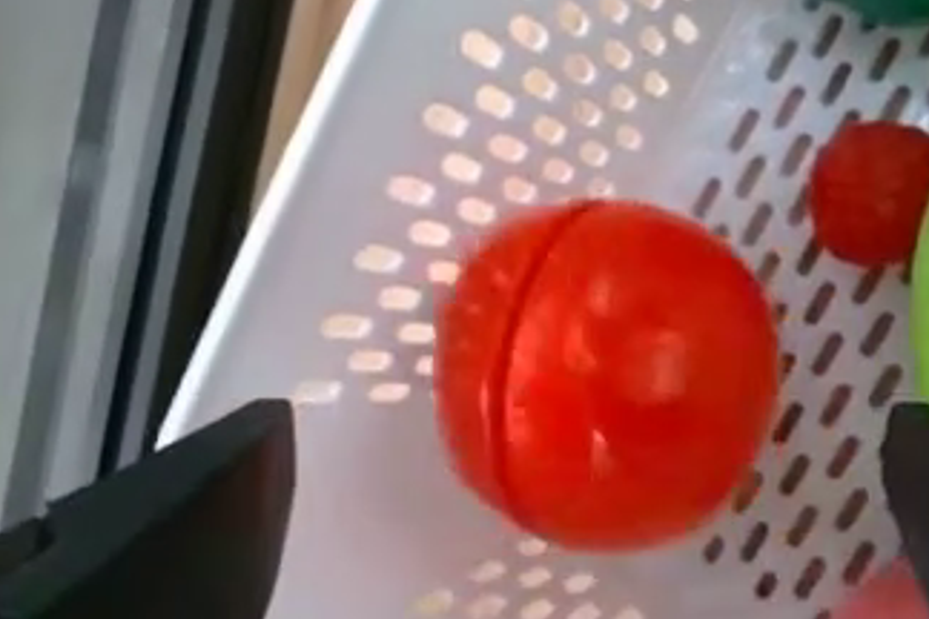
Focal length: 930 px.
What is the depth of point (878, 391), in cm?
17.7
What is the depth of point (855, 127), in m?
0.18
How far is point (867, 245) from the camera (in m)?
0.17
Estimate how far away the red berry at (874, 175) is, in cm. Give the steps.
Physical size ≈ 2.6 cm
Endpoints: (844, 260), (893, 125)
Size in the image = √((893 - 844)² + (260 - 125)²) = 144 px
Distance from the camera = focal length · physical size / size in the image = 930 · 2.6 / 144 = 16.8 cm
